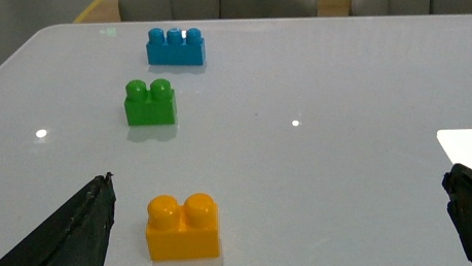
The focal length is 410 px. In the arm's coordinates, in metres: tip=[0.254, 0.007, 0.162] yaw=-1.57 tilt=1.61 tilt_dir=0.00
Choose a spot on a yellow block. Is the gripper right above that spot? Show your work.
Yellow block: pixel (182, 225)
Going straight down, the gripper lands: below the picture
Offset right in the picture ≈ -0.047 m
Offset up in the picture ≈ 0.178 m
Picture right, in the arm's axes = (cos(yaw), sin(yaw)) = (cos(-1.57), sin(-1.57)) = (0.001, -1.000)
Picture up, in the arm's axes = (-sin(yaw), cos(yaw)) = (1.000, 0.001)
Move = offset right × picture right + offset up × picture up = -0.047 × (0.001, -1.000) + 0.178 × (1.000, 0.001) = (0.178, 0.047) m
New position = tip + move = (0.254, 0.007) + (0.178, 0.047) = (0.432, 0.054) m
Length of the move = √(0.178² + 0.047²) = 0.184 m
Lined up (within 0.02 m)? 0.184 ≥ 0.02, so no
